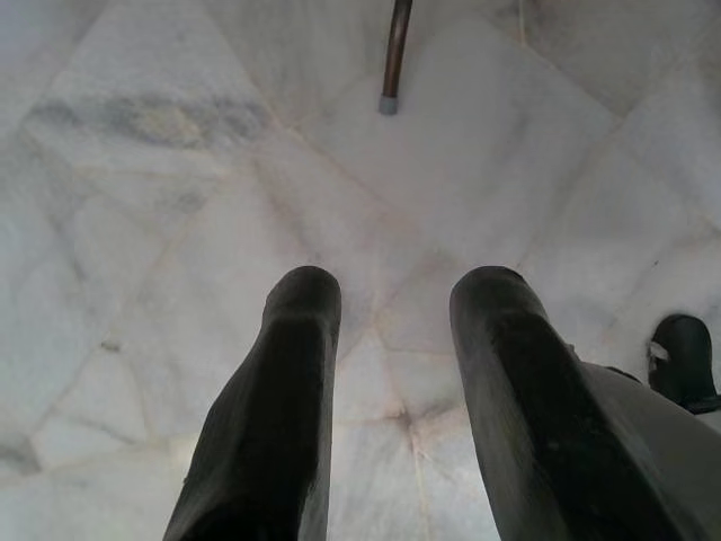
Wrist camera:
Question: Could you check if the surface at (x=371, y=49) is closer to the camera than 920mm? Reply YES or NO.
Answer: YES

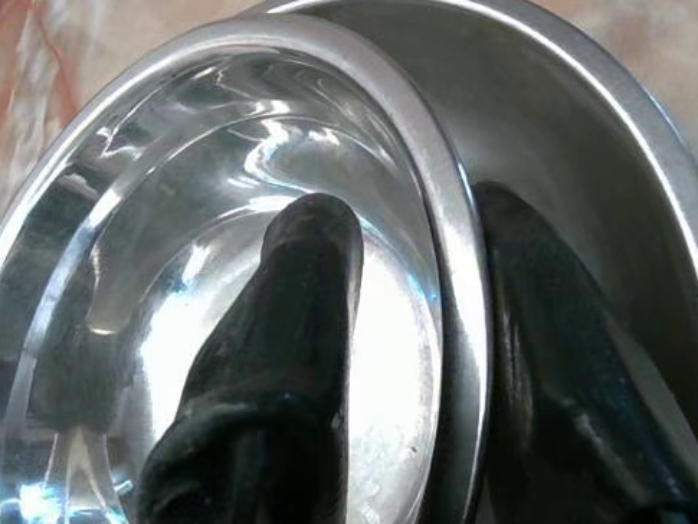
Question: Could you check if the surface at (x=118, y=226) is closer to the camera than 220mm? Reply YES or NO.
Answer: YES

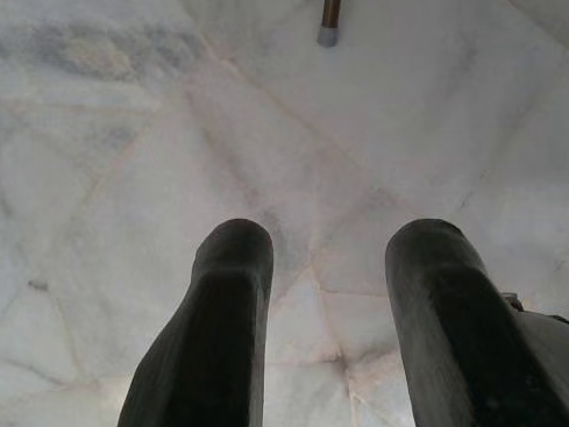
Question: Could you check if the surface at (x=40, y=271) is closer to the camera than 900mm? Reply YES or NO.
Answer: YES

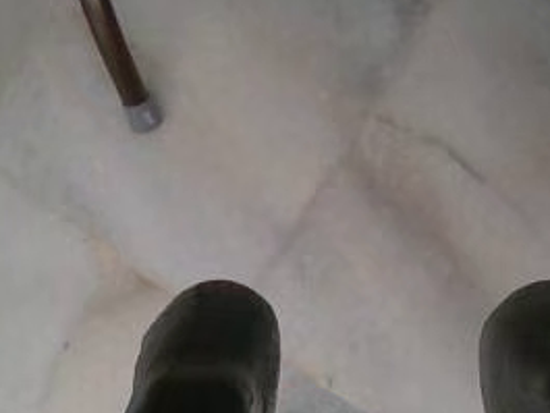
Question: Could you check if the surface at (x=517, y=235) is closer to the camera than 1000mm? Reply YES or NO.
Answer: YES

